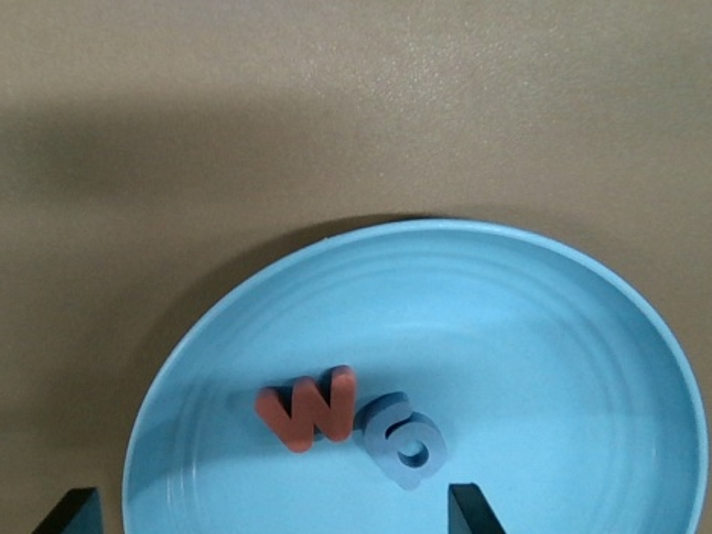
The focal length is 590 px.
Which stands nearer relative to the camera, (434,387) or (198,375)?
(198,375)

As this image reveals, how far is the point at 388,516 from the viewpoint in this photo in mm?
221

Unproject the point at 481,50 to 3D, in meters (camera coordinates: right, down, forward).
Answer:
(0.039, -0.068, 0.188)

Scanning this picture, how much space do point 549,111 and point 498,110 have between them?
0.017m

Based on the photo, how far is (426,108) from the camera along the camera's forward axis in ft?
0.625

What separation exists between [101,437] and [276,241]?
95 mm

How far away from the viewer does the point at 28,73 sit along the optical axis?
0.172m

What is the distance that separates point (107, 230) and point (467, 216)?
11.9cm

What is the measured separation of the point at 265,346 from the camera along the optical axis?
0.646ft

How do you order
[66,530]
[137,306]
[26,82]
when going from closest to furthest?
1. [66,530]
2. [26,82]
3. [137,306]

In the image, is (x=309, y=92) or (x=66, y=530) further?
(x=309, y=92)

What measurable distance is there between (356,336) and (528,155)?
0.083m

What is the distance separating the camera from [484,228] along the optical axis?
176mm

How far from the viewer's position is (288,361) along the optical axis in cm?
20.1

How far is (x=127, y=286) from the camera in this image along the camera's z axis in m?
0.191

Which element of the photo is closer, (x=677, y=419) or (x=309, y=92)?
(x=309, y=92)

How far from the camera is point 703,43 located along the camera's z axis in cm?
19.6

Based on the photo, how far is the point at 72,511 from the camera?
128 millimetres

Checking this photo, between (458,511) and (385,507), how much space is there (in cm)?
9.2

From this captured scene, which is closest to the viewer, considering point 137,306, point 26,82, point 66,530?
point 66,530

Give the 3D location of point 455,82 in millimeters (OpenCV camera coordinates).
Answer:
(31, -58, 190)

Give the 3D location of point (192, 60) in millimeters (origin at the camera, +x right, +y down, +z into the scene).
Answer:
(-50, -63, 178)

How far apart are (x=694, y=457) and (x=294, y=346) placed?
140 millimetres
